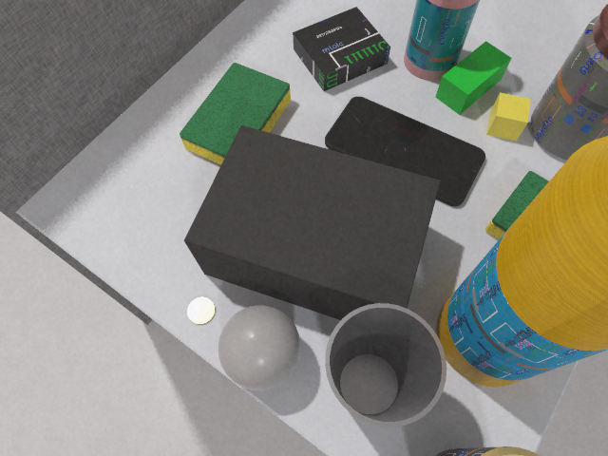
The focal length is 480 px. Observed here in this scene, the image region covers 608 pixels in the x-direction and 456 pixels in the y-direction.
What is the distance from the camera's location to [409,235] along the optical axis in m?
0.375

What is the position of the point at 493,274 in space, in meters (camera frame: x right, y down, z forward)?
(0.114, 0.028, 0.287)

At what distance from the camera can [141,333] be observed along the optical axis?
1287mm

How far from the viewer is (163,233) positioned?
469mm

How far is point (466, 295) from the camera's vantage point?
0.337m

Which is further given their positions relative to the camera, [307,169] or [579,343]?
[307,169]

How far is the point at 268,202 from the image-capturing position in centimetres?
39.0

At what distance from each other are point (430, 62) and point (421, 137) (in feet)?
0.292

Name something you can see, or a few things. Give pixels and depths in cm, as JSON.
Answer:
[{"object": "cup", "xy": [386, 365], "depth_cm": 40.6}, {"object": "ball", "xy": [259, 348], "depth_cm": 35.4}, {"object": "sponge", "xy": [235, 109], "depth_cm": 49.9}, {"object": "box", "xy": [340, 48], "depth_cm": 53.2}]

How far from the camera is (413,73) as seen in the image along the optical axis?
547mm

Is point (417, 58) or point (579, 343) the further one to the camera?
point (417, 58)

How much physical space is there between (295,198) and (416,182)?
0.101 metres

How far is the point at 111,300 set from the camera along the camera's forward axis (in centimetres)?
132.9

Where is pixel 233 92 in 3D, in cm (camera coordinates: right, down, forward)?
(-7.6, -14.5, 50.9)

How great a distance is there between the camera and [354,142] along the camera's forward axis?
19.71 inches

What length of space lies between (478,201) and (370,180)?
0.143m

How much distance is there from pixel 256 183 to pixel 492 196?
0.243m

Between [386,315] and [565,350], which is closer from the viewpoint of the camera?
[565,350]
